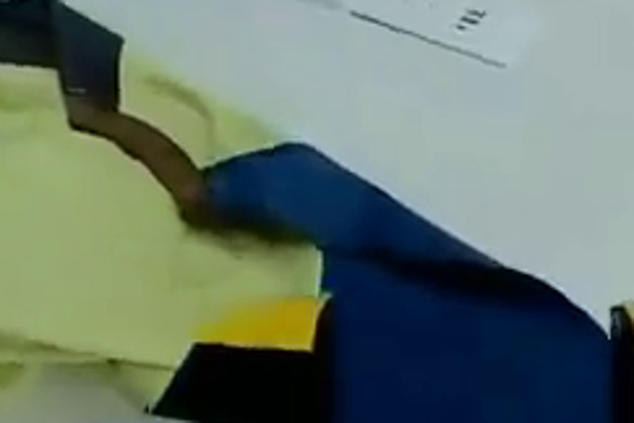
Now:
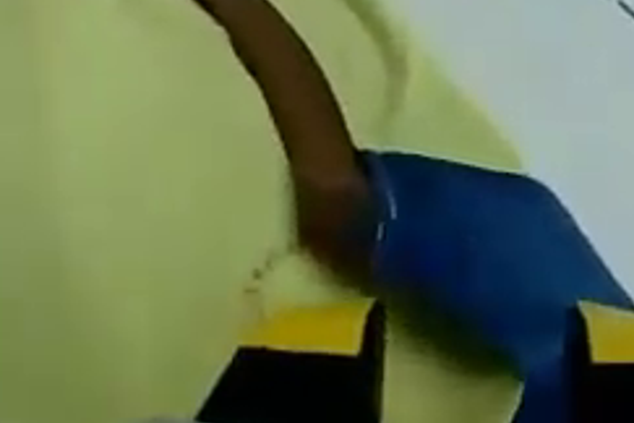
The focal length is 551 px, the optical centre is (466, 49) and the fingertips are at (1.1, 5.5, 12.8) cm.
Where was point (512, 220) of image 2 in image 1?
[290, 168]
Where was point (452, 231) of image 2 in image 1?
[260, 188]
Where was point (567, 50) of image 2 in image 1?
[316, 60]
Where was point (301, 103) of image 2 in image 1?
[165, 160]
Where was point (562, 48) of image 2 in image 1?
[312, 60]
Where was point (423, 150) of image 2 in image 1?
[233, 153]
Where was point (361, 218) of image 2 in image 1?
[214, 203]
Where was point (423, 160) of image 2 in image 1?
[235, 158]
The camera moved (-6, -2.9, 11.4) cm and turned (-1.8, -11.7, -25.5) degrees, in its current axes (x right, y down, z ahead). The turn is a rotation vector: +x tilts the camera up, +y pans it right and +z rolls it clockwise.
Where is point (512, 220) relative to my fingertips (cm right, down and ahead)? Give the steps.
Match in image 1: (290, 168)
Lens distortion: too large to triangulate
Estimated depth ≈ 14.3 cm
Right of the camera ≈ 1.2 cm
Down from the camera ≈ 4.6 cm
From the fingertips = (right, down, depth) - fingertips = (1.2, 4.6, 14.3) - (1.1, 5.5, 12.8) = (0.1, -0.9, 1.5) cm
Is that point where the fingertips would close? no
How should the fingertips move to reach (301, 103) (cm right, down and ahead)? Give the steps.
Match in image 1: (165, 160)
Lens distortion: too large to triangulate
Estimated depth ≈ 16.3 cm
Right of the camera ≈ -5.1 cm
Down from the camera ≈ 1.6 cm
From the fingertips = (right, down, depth) - fingertips = (-5.1, 1.6, 16.3) - (1.1, 5.5, 12.8) = (-6.2, -3.9, 3.5) cm
Is that point where the fingertips would close? no
